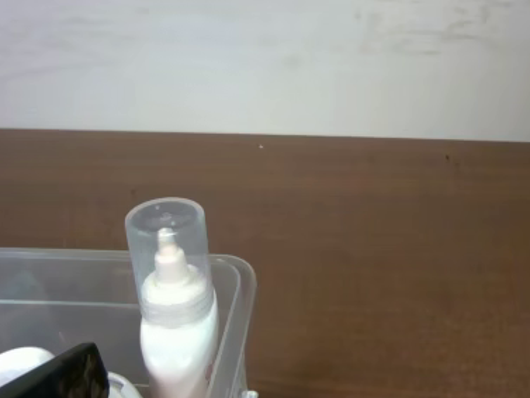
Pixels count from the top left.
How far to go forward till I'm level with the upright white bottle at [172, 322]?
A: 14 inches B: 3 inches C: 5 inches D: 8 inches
B
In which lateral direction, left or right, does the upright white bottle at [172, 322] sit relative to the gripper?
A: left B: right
A
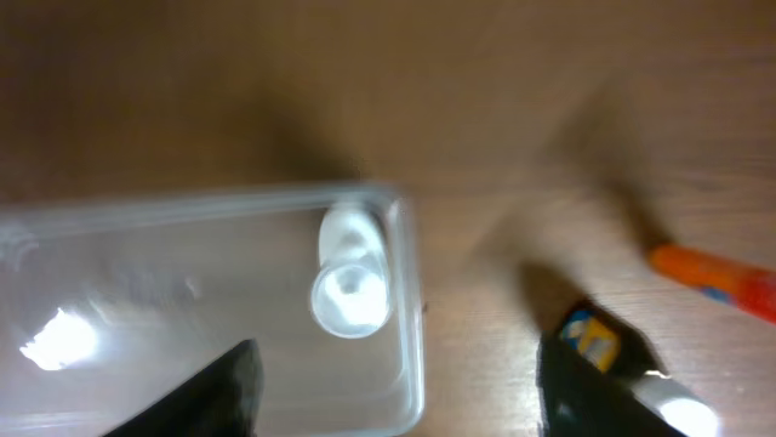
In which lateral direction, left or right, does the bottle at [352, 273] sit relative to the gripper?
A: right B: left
B
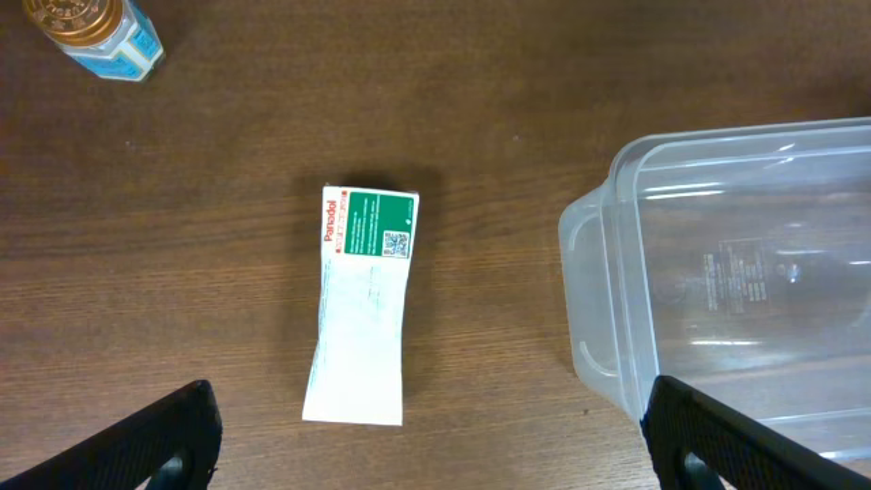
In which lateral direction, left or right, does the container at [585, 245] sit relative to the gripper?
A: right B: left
A
